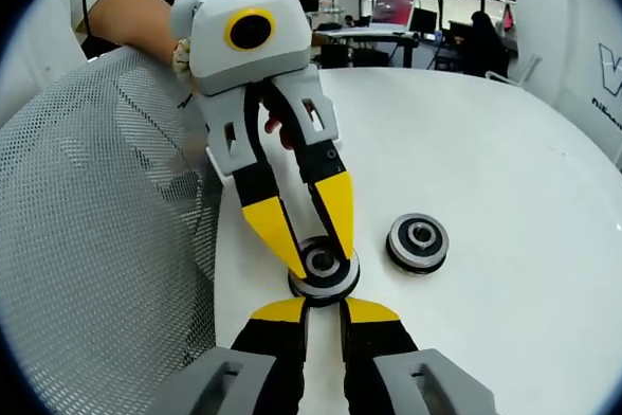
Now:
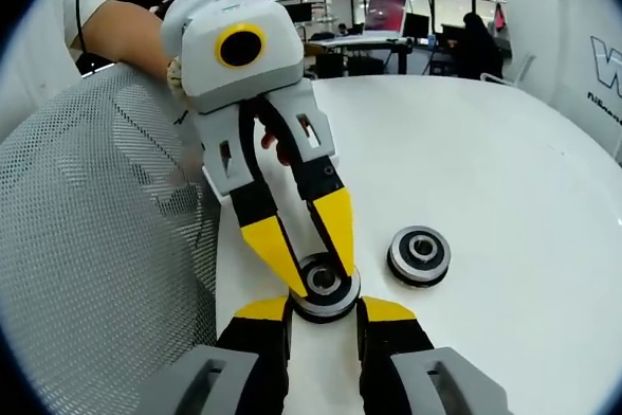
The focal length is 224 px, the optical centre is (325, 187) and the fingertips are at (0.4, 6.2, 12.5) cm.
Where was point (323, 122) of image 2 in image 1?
[327, 107]
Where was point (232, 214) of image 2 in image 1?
[234, 194]
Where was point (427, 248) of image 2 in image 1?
[426, 235]
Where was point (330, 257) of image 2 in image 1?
[330, 241]
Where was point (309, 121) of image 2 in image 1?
[314, 105]
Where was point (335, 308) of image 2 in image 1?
[332, 290]
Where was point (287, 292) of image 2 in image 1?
[286, 273]
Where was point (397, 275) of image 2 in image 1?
[395, 261]
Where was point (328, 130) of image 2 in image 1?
[332, 115]
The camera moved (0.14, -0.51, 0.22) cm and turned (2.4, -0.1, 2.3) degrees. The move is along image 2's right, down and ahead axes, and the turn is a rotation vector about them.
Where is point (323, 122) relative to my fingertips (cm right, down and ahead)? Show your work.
Same point in image 1: (327, 107)
Lens distortion: small
Without the rotation = (327, 107) rotated by (-2.4, 0.1, -2.3) degrees = (324, 117)
Shift in y = 117 - 122 = -5 px, too small to triangulate
Depth: about 13.9 cm
Right of the camera: about -0.2 cm
Down from the camera: about -4.2 cm
Offset = (right, down, depth) - fingertips = (-0.2, -4.2, 13.9) - (0.4, 6.2, 12.5) = (-0.6, -10.4, 1.4) cm
Would closing now pinch that exact spot? no
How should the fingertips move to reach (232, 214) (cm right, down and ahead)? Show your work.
Same point in image 1: (234, 194)
Lens distortion: small
Without the rotation = (234, 194) rotated by (-2.4, 0.1, -2.3) degrees = (235, 207)
Shift in y = 207 - 214 = -7 px, too small to triangulate
Depth: about 19.3 cm
Right of the camera: about -8.6 cm
Down from the camera: about 2.5 cm
Offset = (right, down, depth) - fingertips = (-8.6, 2.5, 19.3) - (0.4, 6.2, 12.5) = (-9.0, -3.7, 6.8) cm
Would closing now pinch that exact spot? no
